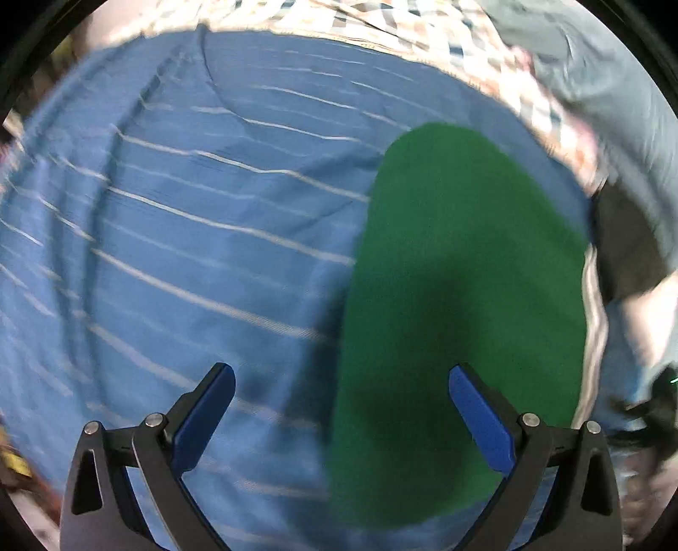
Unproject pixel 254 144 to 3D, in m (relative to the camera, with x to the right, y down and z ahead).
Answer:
(-0.086, -0.142, 0.220)

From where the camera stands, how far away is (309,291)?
0.197 meters

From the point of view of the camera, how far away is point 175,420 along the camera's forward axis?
0.062 m

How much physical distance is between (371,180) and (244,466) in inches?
10.60

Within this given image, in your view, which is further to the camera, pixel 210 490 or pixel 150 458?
pixel 210 490

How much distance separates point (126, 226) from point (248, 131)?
156 mm

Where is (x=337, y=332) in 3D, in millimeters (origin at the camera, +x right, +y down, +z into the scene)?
(-3, 34, 194)

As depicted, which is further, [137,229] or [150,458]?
[137,229]

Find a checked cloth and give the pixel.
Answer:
[381, 25]

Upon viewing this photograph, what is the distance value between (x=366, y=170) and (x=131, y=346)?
26.6 cm

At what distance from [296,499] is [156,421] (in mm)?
164

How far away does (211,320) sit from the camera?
0.592 ft

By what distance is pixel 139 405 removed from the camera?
0.151 metres

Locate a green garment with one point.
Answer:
(458, 305)

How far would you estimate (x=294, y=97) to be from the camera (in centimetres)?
24.4

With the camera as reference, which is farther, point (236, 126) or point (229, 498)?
point (236, 126)

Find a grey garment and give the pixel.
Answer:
(601, 76)

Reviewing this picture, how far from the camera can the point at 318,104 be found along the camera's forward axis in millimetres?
246

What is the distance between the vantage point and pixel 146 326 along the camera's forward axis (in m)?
0.169

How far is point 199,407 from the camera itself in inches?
2.89
